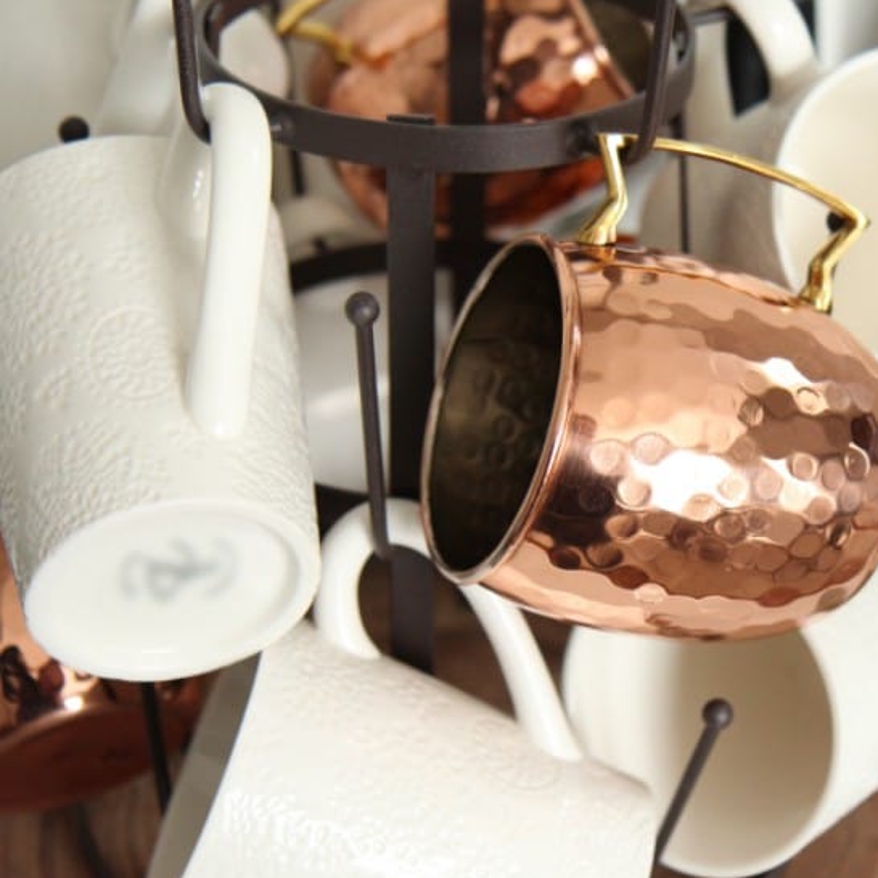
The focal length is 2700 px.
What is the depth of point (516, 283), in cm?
59.6
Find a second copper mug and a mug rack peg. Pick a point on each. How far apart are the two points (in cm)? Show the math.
Second copper mug: at (661, 434), depth ≈ 53.1 cm
Mug rack peg: at (375, 473), depth ≈ 57.0 cm
Offset in the image plane ≈ 6.0 cm
Depth offset = 57.0 - 53.1 = 3.9 cm
Straight-line distance = √(offset in the image plane² + depth offset²) = √(6.0² + 3.9²) = 7.2 cm
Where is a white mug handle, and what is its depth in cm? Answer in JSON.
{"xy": [232, 251], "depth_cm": 51.8}
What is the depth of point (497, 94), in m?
0.677
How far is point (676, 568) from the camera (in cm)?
53.8
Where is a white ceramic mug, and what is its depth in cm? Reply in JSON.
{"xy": [402, 820], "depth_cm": 57.0}
